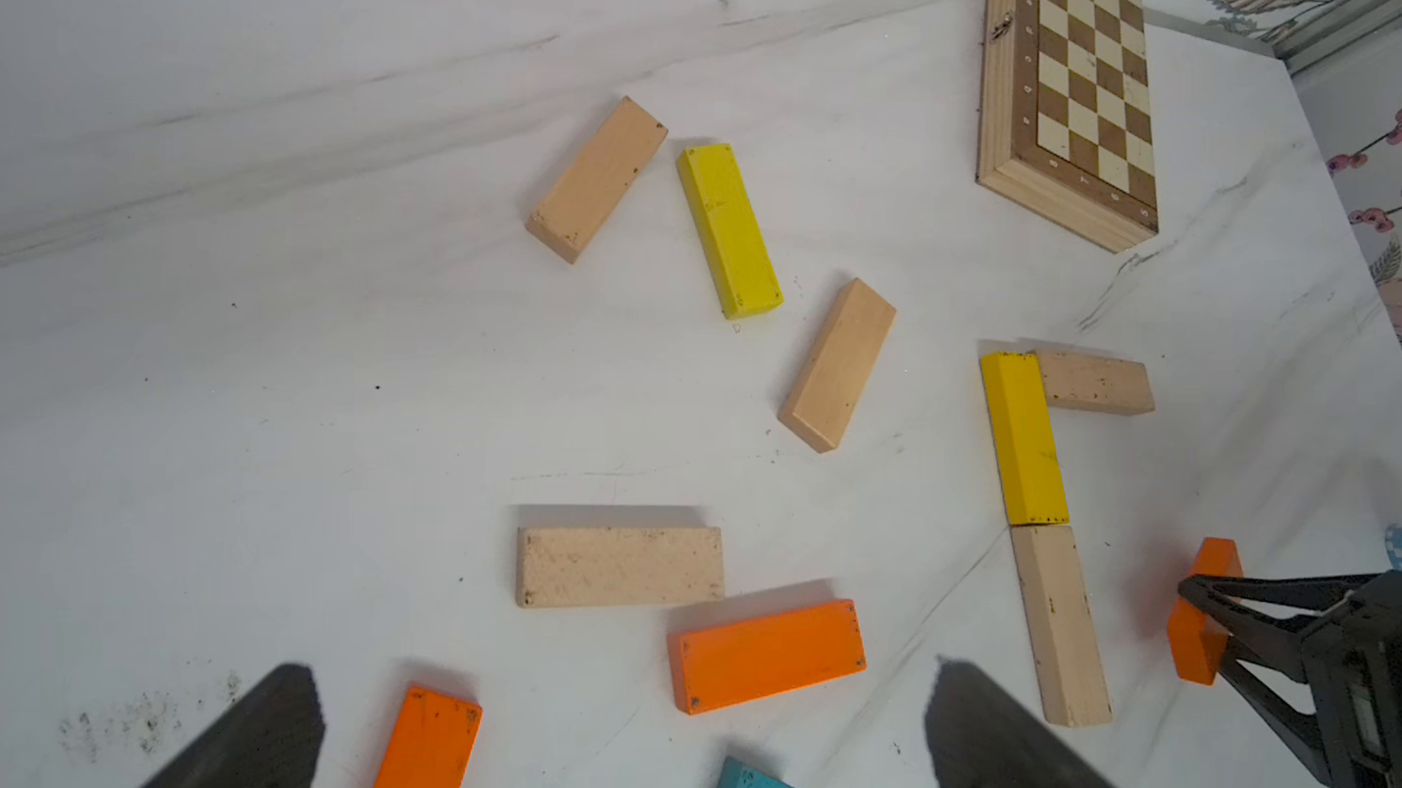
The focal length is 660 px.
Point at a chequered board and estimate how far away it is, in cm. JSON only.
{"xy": [1090, 98], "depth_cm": 45.1}
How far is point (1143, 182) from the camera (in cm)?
44.3
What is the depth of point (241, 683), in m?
0.23
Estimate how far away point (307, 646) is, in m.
0.24
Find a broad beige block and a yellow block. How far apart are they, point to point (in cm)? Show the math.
Broad beige block: at (580, 564), depth ≈ 27.0 cm
Yellow block: at (711, 172), depth ≈ 35.0 cm
Offset in the image plane ≈ 17.9 cm
Depth offset = 35.0 - 27.0 = 8.0 cm
Total distance = sqrt(offset in the image plane^2 + depth offset^2) = sqrt(17.9^2 + 8.0^2) = 19.6 cm
